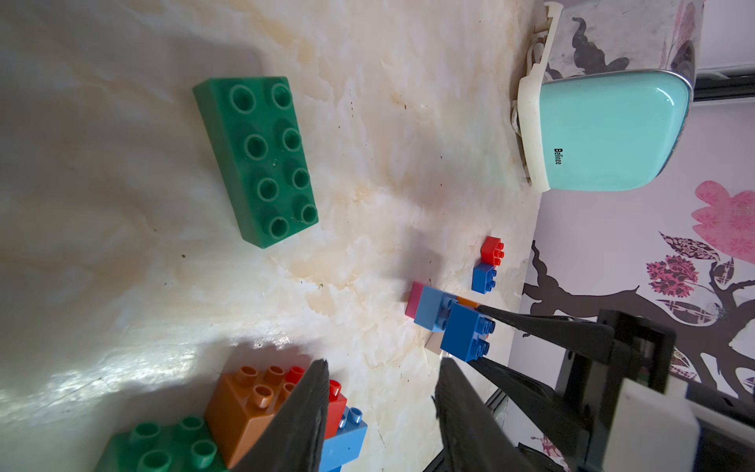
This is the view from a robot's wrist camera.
Q: Turn this photo 90° to the right: does the small blue brick at (468,327) end up above or below the green brick at (245,107)?
Options: above | below
A: below
Q: If this photo were rotated 90 degrees counterclockwise, would the green brick at (245,107) be below or above the small blue brick at (468,327)?
Options: below | above
A: below
Q: Would the green brick at (245,107) need a longer hook than the small blue brick at (468,327) to pull it in to the camera?
Options: yes | no
A: no
Q: Taking the top-left corner as the origin, which would have the maximum y pixel coordinate, the small blue brick at (468,327) or the green brick at (245,107)?
Options: the small blue brick | the green brick
A: the small blue brick
Q: If the camera moved only as far as the small blue brick at (468,327) is away, would it still fall short of the green brick at (245,107)?
Options: yes | no
A: no
